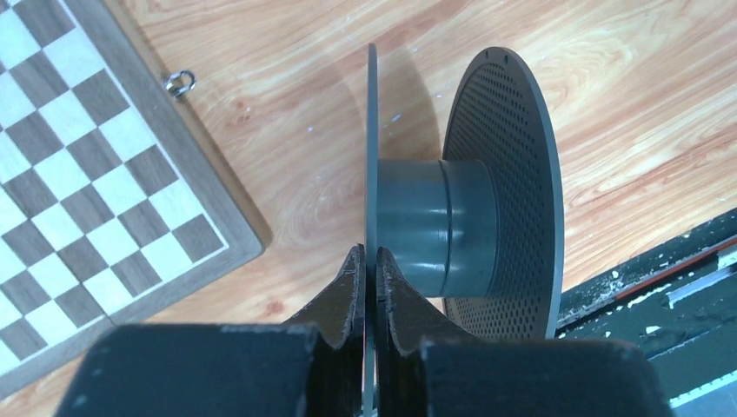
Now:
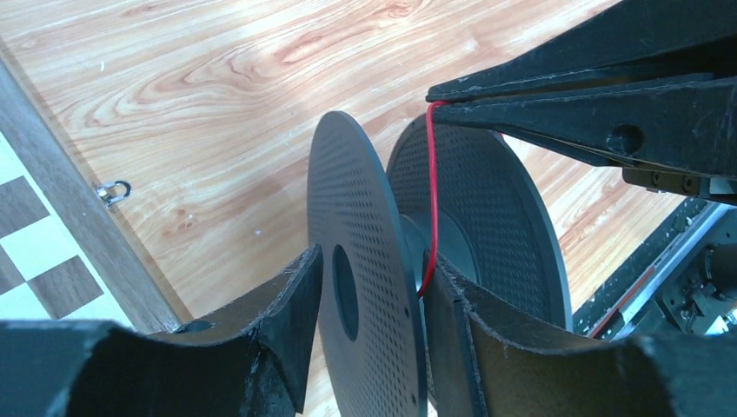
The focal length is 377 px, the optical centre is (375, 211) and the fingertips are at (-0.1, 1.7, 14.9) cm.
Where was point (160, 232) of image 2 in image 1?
[223, 123]
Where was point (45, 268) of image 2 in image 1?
[134, 153]
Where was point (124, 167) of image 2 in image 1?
[188, 55]
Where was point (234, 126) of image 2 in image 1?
[288, 9]
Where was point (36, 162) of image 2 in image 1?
[111, 55]
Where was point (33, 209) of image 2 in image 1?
[117, 101]
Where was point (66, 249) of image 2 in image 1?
[146, 138]
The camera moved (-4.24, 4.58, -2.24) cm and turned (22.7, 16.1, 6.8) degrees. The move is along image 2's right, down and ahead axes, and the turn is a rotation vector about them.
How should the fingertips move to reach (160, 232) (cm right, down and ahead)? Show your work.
Match in image 1: (223, 123)
Lens distortion: small
With the camera's turn undone = (223, 123) rotated by (-22.7, -16.1, -6.8) degrees = (78, 302)
Parallax in x = 78 − 160 = -82 px
Pixels from centre = 78 − 375 = -297 px
Depth = (focal length × move right − pixels from centre × move ahead) ÷ parallax = (377 × (-4.24) − (-297) × (-2.24)) ÷ (-82) = (-1598.48 − 665.28) ÷ (-82) = -2263.76 ÷ (-82) = 27.6 cm
Right of the camera ≈ -15.9 cm
Down from the camera ≈ 1.5 cm
Offset = (right, down, depth) − fingertips = (-15.9, 1.5, 27.6) − (-0.1, 1.7, 14.9) = (-15.8, -0.2, 12.7) cm
Would the fingertips close on that exact spot? no
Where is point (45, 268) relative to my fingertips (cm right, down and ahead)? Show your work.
Match in image 1: (134, 153)
Lens distortion: small
With the camera's turn undone = (134, 153) rotated by (-22.7, -16.1, -6.8) degrees = (-67, 358)
Parallax in x = -67 − 45 = -112 px
Pixels from centre = -67 − 375 = -442 px
Depth = (focal length × move right − pixels from centre × move ahead) ÷ parallax = (377 × (-4.24) − (-442) × (-2.24)) ÷ (-112) = (-1598.48 − 990.08) ÷ (-112) = -2588.56 ÷ (-112) = 23.1 cm
Right of the camera ≈ -20.5 cm
Down from the camera ≈ 3.5 cm
Offset = (right, down, depth) − fingertips = (-20.5, 3.5, 23.1) − (-0.1, 1.7, 14.9) = (-20.4, 1.8, 8.2) cm
Would the fingertips close on that exact spot? no
